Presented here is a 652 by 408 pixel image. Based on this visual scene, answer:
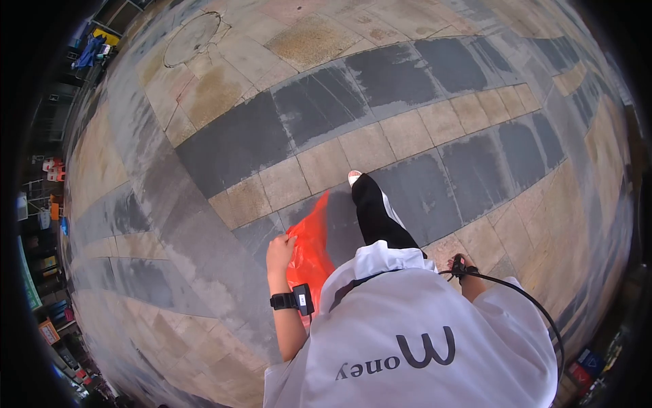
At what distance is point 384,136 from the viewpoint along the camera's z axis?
132.3cm

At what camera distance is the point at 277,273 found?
1.472 ft

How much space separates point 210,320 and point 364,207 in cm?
194.0

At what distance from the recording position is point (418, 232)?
54.16 inches

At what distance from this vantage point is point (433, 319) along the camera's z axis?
0.679 feet

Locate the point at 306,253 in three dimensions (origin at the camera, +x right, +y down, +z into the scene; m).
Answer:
(-0.095, 0.114, 0.629)

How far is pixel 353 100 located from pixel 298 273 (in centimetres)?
124.3

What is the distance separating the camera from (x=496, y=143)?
132.2cm

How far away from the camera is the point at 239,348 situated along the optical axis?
1695 millimetres

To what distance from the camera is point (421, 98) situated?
4.202 feet

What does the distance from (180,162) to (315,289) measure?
177.9 centimetres

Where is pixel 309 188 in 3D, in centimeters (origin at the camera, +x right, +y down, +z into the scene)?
(-19.3, -19.0, 139.8)

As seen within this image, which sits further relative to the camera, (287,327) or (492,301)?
(287,327)

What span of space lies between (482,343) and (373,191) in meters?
0.983

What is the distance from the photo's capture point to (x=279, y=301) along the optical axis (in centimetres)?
42.3

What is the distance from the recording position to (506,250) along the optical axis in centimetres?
139.1

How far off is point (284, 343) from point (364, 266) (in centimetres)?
24.9

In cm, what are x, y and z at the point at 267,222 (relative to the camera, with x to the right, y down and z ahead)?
(-52.1, 4.4, 148.3)

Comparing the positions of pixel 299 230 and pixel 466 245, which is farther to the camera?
pixel 466 245

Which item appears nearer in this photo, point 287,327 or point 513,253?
point 287,327

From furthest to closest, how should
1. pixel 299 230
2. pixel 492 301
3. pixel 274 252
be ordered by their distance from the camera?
1. pixel 299 230
2. pixel 274 252
3. pixel 492 301

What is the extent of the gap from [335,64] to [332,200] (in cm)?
106.5

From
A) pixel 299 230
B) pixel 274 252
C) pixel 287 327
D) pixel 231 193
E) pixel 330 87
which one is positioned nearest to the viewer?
pixel 287 327
